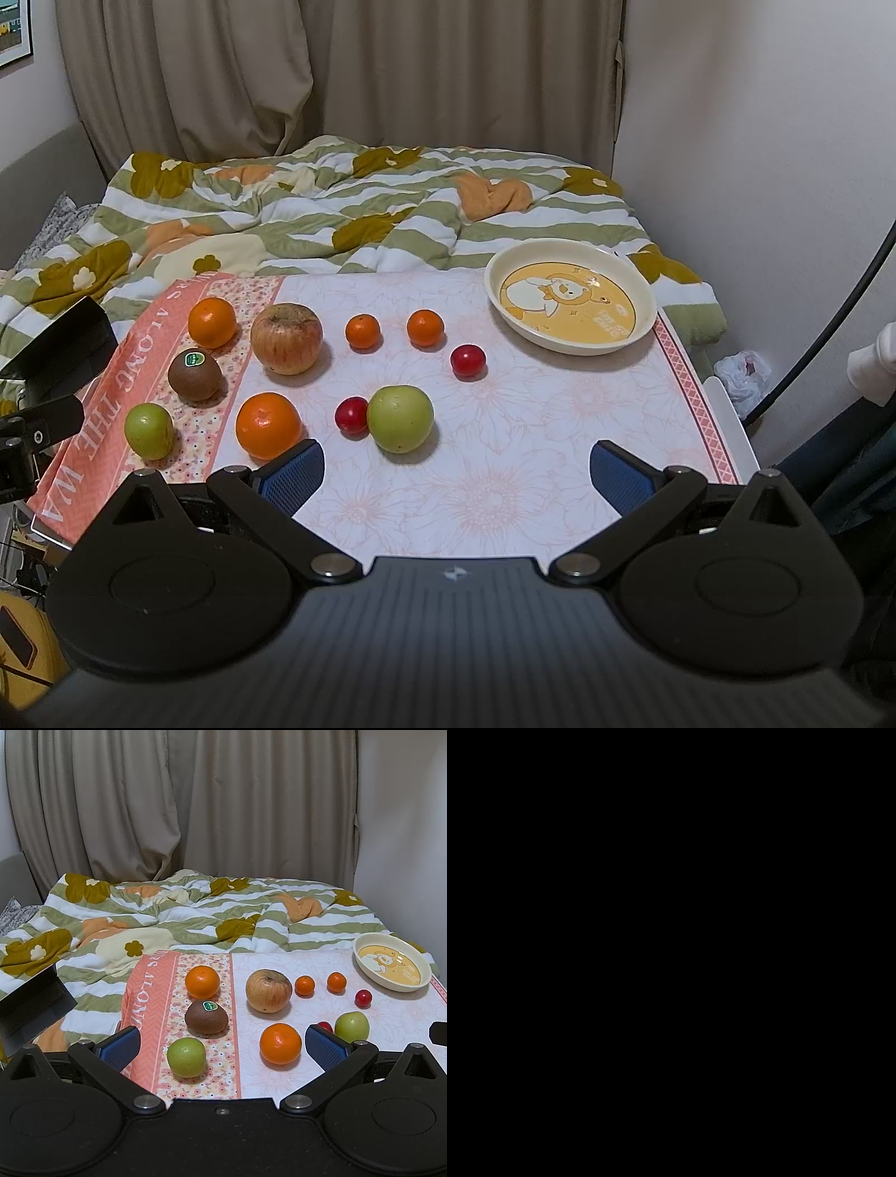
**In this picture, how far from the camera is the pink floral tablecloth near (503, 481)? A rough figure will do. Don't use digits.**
thirty-two centimetres

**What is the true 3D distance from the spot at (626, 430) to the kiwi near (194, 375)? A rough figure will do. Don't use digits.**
forty-one centimetres

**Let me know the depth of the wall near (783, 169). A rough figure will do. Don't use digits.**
fifty-nine centimetres

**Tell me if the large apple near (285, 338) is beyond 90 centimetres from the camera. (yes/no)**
no

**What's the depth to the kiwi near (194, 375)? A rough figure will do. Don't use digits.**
thirty-five centimetres

